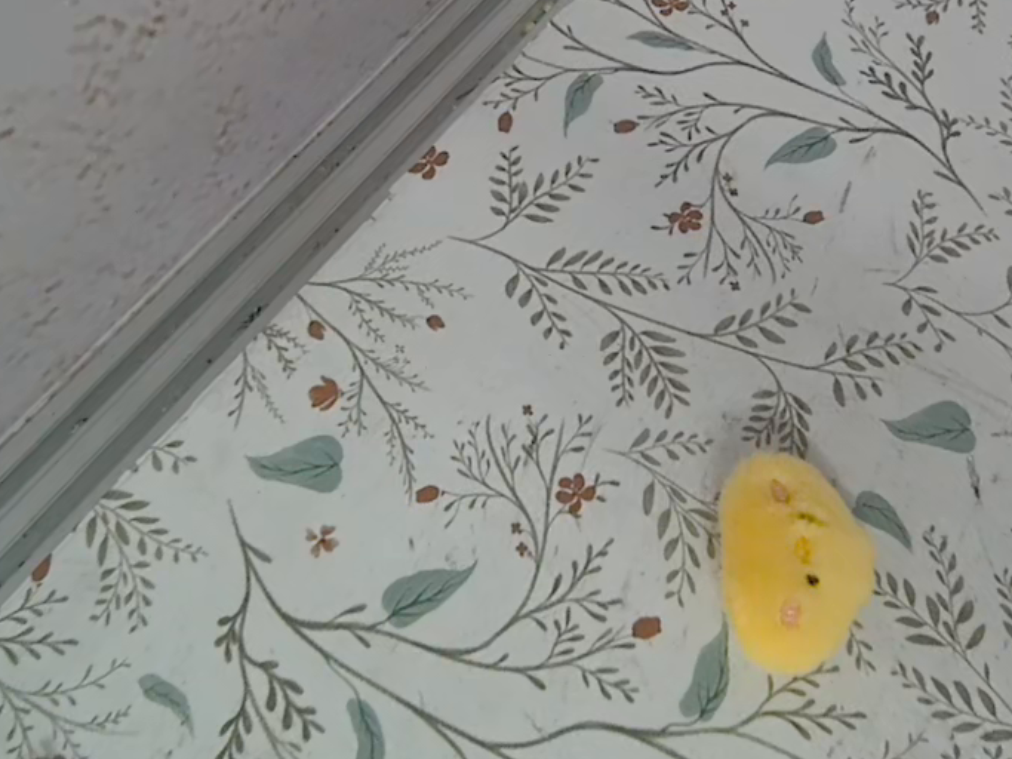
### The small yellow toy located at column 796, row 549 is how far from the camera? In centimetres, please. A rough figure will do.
31

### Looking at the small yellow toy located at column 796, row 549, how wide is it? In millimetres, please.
48

